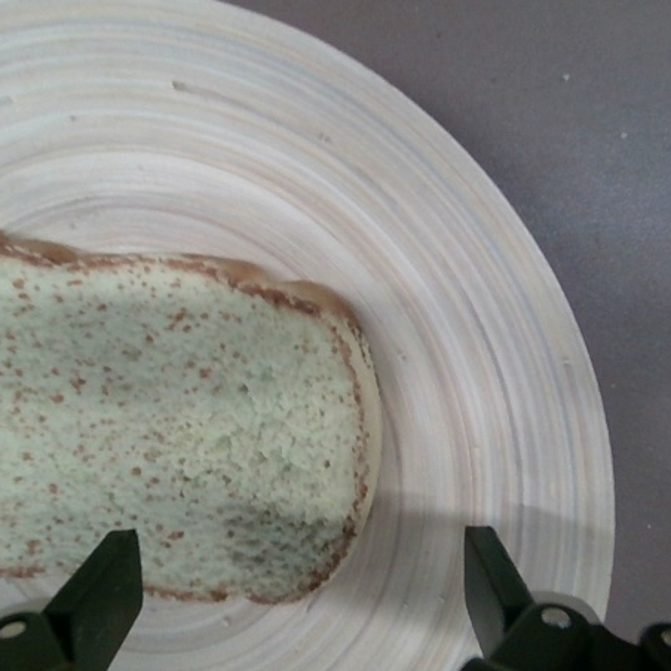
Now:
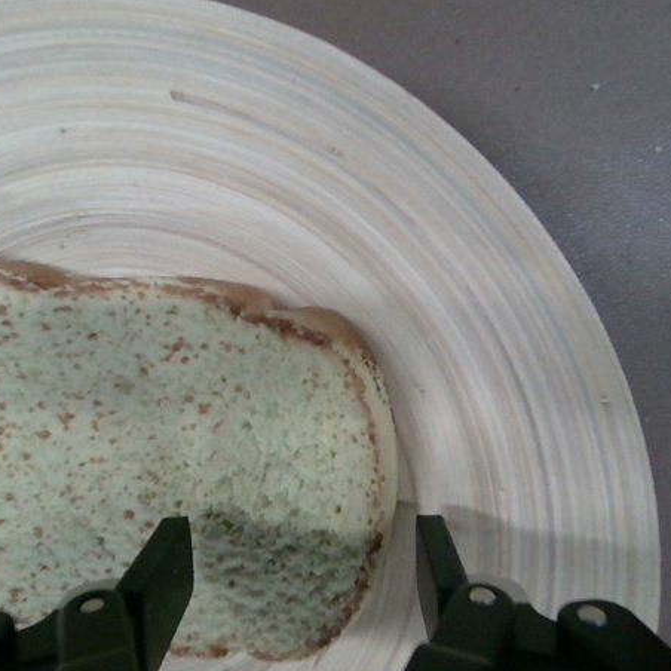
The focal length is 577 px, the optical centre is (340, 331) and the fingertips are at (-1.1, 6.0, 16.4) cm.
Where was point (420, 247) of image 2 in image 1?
[402, 225]
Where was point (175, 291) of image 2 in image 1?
[178, 265]
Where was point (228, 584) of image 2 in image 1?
[227, 534]
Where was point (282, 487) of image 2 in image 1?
[276, 444]
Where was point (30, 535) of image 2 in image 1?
[46, 491]
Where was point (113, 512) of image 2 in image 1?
[122, 470]
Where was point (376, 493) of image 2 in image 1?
[361, 449]
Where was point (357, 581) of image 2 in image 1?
[344, 529]
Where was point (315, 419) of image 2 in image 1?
[306, 381]
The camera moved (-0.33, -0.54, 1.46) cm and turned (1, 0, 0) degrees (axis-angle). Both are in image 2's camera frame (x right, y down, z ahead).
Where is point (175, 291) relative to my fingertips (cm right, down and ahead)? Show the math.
In image 1: (178, 265)
Lens distortion: small
Corrected for the turn = (178, 265) rotated by (-1, 0, 0) degrees = (178, 275)
Shift in y = 275 - 291 = -16 px
Pixels from centre = 275 - 331 = -56 px
Depth = (focal length * move down - pixels from centre * move ahead) / shift = (577 * (-0.54) - (-56) * 1.46) / (-16) = (-311.58 - (-81.76)) / (-16) = -229.82 / (-16) = 14.4 cm
Right of the camera = (x - centre x) * depth / focal length = (175 - 340) * 14.4 / 577 = -4.1 cm
Down from the camera = (y - centre y) * depth / focal length = (291 - 331) * 14.4 / 577 = -1.0 cm
From the fingertips = (right, down, depth) - fingertips = (-4.1, -1.0, 14.4) - (-1.1, 6.0, 16.4) = (-3.0, -7.0, -2.0) cm
Is that point where the fingertips would close? no
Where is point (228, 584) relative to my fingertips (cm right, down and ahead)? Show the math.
In image 1: (227, 534)
Lens distortion: small
Corrected for the turn = (227, 534) rotated by (-1, 0, 0) degrees = (226, 545)
Shift in y = 545 - 584 = -39 px
Pixels from centre = 545 - 331 = 214 px
Depth = (focal length * move down - pixels from centre * move ahead) / shift = (577 * (-0.54) - 214 * 1.46) / (-39) = (-311.58 - 312.44) / (-39) = -624.02 / (-39) = 16.0 cm
Right of the camera = (x - centre x) * depth / focal length = (228 - 340) * 16.0 / 577 = -3.1 cm
Down from the camera = (y - centre y) * depth / focal length = (584 - 331) * 16.0 / 577 = 7.0 cm
From the fingertips = (right, down, depth) - fingertips = (-3.1, 7.0, 16.0) - (-1.1, 6.0, 16.4) = (-2.0, 1.0, -0.4) cm
Is that point where the fingertips would close? maybe
